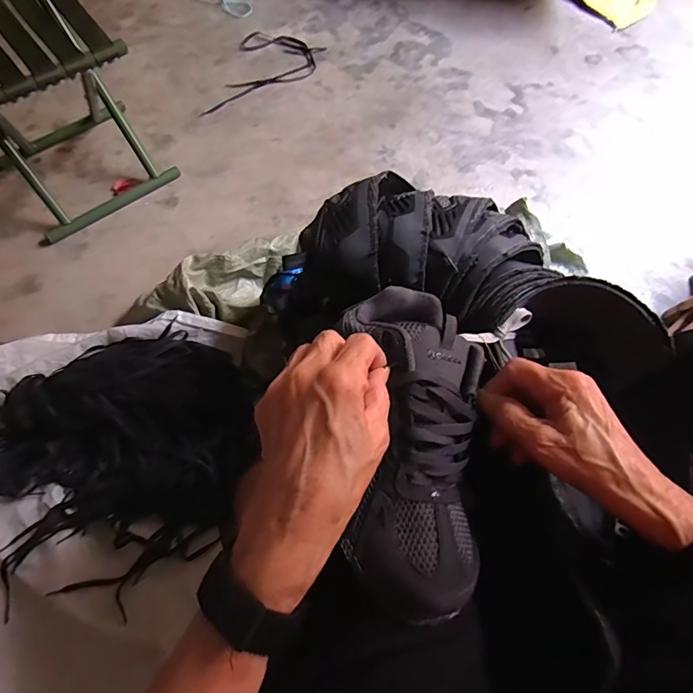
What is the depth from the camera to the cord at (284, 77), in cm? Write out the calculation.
Edge pixels: (201, 113), (314, 71)
Actual span across the line of sight ≈ 31.0 cm
Apparent span = √((314 − 201)² + (113 − 71)²) = 121 px
Focal length ≈ 440 px
Distance = focal length × actual span / apparent span = 440 × 31.0 / 121 = 112.7 cm
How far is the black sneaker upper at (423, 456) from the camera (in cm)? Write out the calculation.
Edge pixels: (410, 289), (417, 625)
Actual span across the line of sight ≈ 24.2 cm
Apparent span = √((417 − 410)² + (625 − 289)²) = 336 px
Distance = focal length × actual span / apparent span = 440 × 24.2 / 336 = 31.7 cm
